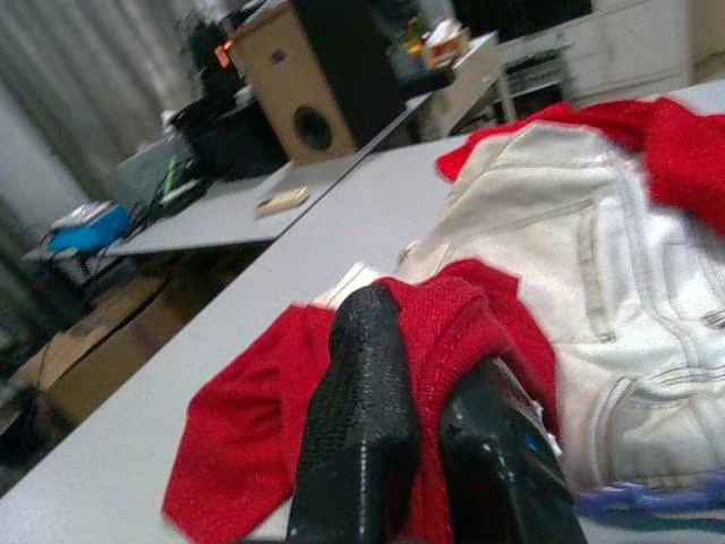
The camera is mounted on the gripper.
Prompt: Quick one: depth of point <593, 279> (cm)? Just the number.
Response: 36.1

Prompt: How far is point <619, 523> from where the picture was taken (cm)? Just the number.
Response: 23.4

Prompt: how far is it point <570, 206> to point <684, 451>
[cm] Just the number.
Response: 23.4

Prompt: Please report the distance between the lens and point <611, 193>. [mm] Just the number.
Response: 393

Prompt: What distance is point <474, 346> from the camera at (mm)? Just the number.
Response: 65

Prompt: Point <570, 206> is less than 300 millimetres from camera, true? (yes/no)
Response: No.

